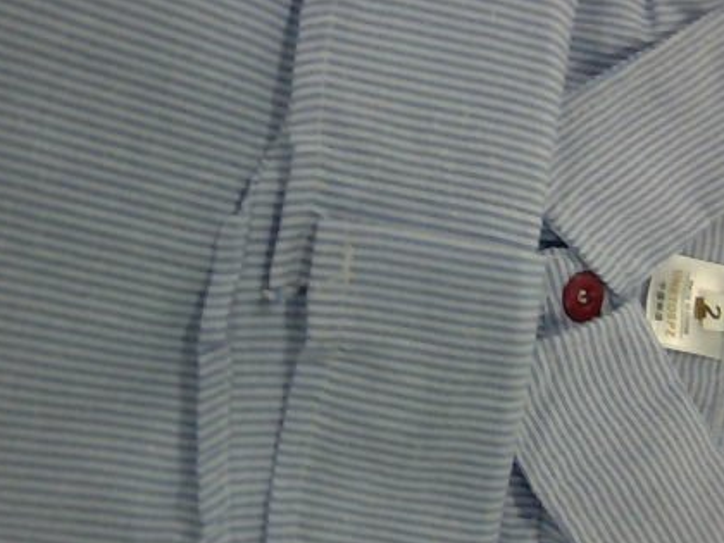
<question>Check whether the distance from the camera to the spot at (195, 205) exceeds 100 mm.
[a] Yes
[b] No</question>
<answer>[a] Yes</answer>
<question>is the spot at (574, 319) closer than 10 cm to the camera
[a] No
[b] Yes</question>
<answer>[a] No</answer>
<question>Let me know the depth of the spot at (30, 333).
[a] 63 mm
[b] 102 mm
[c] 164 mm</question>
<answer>[c] 164 mm</answer>
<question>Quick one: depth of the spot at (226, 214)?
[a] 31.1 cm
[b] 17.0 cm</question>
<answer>[b] 17.0 cm</answer>
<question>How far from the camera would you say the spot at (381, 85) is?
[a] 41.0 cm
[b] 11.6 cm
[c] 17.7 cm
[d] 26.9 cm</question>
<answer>[c] 17.7 cm</answer>
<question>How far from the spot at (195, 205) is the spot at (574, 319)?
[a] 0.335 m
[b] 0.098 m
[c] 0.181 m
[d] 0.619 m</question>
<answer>[b] 0.098 m</answer>
